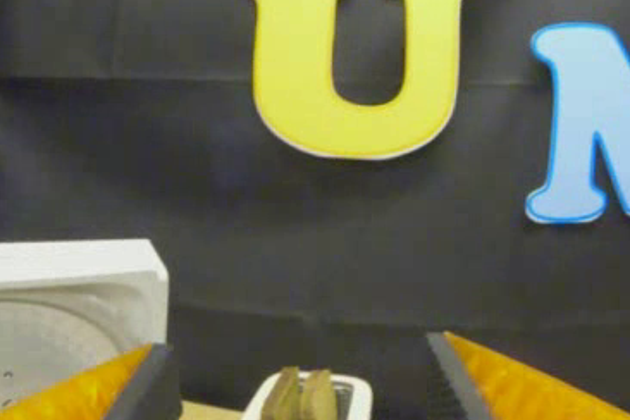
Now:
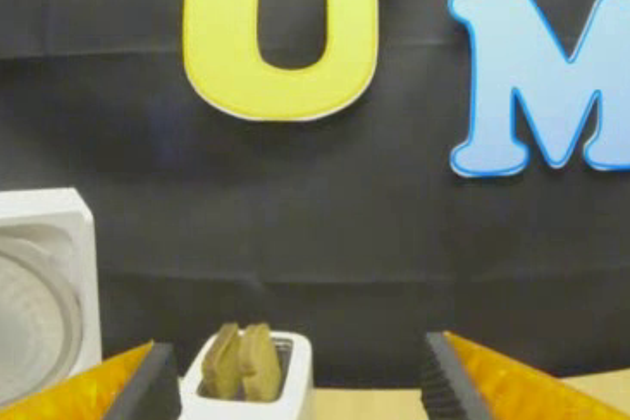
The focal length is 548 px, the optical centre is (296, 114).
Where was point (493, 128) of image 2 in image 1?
[571, 173]
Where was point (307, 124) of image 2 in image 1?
[380, 163]
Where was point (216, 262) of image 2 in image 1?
[277, 299]
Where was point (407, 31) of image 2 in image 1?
[488, 70]
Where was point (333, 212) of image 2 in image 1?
[402, 254]
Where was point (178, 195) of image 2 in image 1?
[242, 229]
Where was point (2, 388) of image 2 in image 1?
out of view
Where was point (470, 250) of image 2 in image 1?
[540, 297]
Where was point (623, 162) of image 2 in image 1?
out of view
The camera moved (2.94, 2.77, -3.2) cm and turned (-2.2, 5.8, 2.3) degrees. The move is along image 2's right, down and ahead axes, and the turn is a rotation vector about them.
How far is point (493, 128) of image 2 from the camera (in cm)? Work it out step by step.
In image 1: (571, 173)
Lens distortion: too large to triangulate
Depth by eye: about 78.3 cm
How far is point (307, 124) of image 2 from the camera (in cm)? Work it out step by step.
In image 1: (380, 163)
Lens distortion: too large to triangulate
Depth by eye: about 82.7 cm
